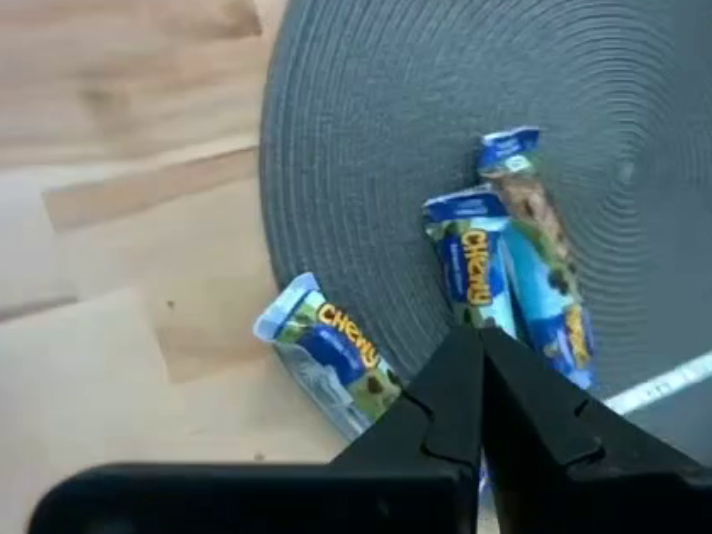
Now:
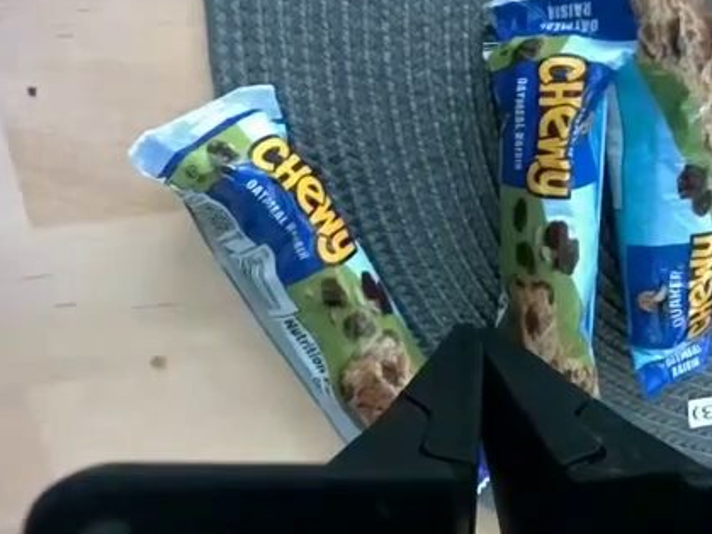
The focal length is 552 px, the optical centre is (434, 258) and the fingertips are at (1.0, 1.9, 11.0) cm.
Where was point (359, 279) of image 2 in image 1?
[386, 374]
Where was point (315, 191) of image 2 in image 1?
[353, 329]
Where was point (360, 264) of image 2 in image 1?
[384, 365]
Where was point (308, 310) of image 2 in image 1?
[360, 398]
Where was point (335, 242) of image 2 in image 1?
[370, 355]
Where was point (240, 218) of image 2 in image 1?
[313, 353]
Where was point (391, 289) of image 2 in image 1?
[398, 378]
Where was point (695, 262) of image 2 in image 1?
[569, 322]
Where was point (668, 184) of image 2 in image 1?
[543, 283]
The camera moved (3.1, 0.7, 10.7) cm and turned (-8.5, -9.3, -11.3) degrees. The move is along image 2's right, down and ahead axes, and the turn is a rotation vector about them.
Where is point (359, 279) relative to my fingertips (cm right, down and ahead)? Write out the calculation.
In image 1: (386, 374)
Lens distortion: small
Without the rotation = (386, 374) rotated by (8.5, 9.3, 11.3) degrees = (462, 288)
Shift in x = 462 − 359 = 103 px
Pixels from centre = 462 − 434 = 28 px
Depth = (focal length × move right − pixels from centre × move ahead) / shift = (552 × 3.1 − 28 × 10.7) / 103 = (1711.2 − 299.6) / 103 = 1411.6 / 103 = 13.7 cm
Right of the camera = (x − centre x) × depth / focal length = (359 − 434) × 13.7 / 552 = -1.9 cm
Down from the camera = (y − centre y) × depth / focal length = (279 − 258) × 13.7 / 552 = 0.5 cm
Offset = (right, down, depth) − fingertips = (-1.9, 0.5, 13.7) − (1.0, 1.9, 11.0) = (-2.9, -1.4, 2.7) cm
Between the fingers? no
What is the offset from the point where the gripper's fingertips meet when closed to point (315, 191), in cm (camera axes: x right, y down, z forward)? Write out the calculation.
In image 1: (353, 329)
Lens distortion: small
Without the rotation = (353, 329) rotated by (8.5, 9.3, 11.3) degrees = (439, 239)
Shift in x = 439 − 315 = 124 px
Pixels from centre = 439 − 434 = 5 px
Depth = (focal length × move right − pixels from centre × move ahead) / shift = (552 × 3.1 − 5 × 10.7) / 124 = (1711.2 − 53.5) / 124 = 1657.7 / 124 = 13.4 cm
Right of the camera = (x − centre x) × depth / focal length = (315 − 434) × 13.4 / 552 = -2.9 cm
Down from the camera = (y − centre y) × depth / focal length = (191 − 258) × 13.4 / 552 = -1.6 cm
Offset = (right, down, depth) − fingertips = (-2.9, -1.6, 13.4) − (1.0, 1.9, 11.0) = (-3.9, -3.5, 2.4) cm
Between the fingers? no
